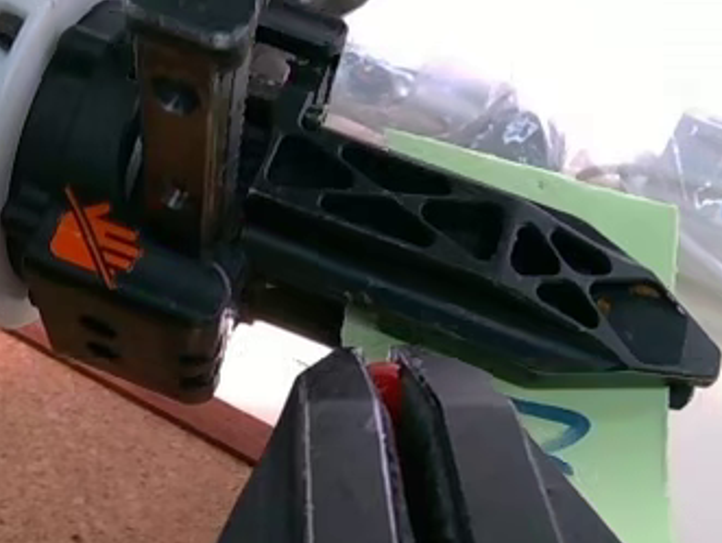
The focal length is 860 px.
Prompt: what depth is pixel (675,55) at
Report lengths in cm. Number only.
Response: 48.6

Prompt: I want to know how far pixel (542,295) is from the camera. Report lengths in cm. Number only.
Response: 13.5

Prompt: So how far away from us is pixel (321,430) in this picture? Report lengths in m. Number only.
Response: 0.074

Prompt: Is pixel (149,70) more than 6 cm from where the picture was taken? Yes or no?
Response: Yes

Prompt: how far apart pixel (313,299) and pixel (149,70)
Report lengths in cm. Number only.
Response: 4.8

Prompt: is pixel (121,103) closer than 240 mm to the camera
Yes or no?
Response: Yes

